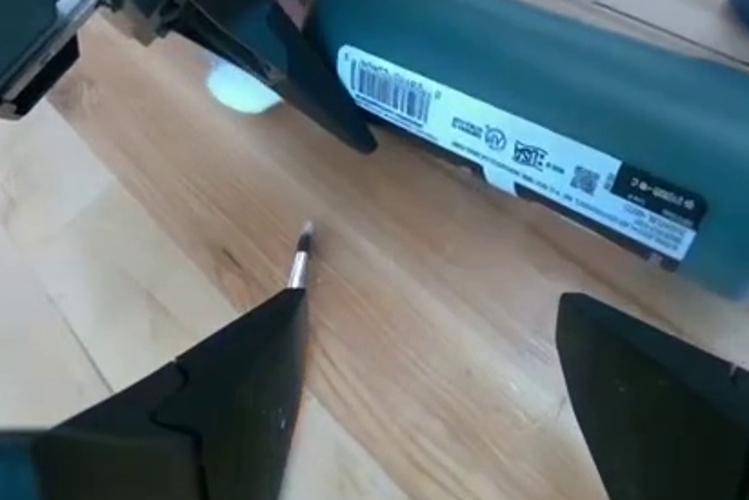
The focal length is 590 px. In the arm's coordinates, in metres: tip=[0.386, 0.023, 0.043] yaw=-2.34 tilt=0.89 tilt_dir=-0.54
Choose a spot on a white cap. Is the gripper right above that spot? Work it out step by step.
White cap: at (239, 91)
Spot straight below the gripper: (476, 381)
Offset right in the image ≈ -0.076 m
Offset up in the image ≈ 0.106 m
Image right, in the arm's axes = (cos(yaw), sin(yaw)) = (cos(-2.34), sin(-2.34)) = (-0.696, -0.718)
Image up, in the arm's axes = (-sin(yaw), cos(yaw)) = (0.718, -0.696)
Move = offset right · image right + offset up · image up = -0.076 · (-0.696, -0.718) + 0.106 · (0.718, -0.696) = (0.129, -0.019) m
Goal = tip + move = (0.386, 0.023) + (0.129, -0.019) = (0.515, 0.004) m
Distance to move = √(0.129² + (-0.019)²) = 0.130 m
Lined up (within 0.02 m)? 0.130 ≥ 0.02, so no
